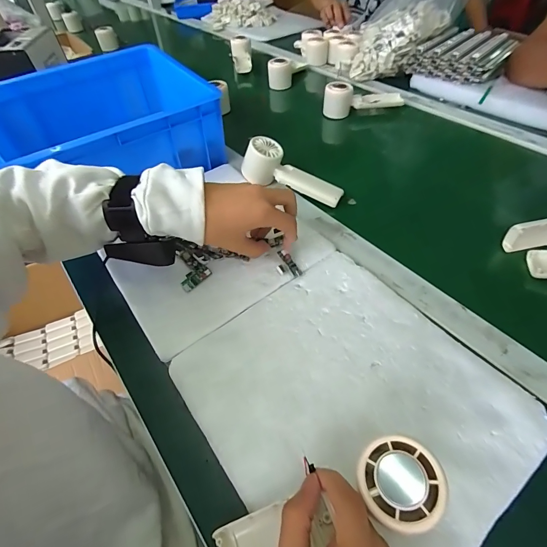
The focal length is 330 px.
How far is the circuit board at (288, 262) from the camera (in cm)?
39.7
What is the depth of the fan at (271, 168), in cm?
51.8
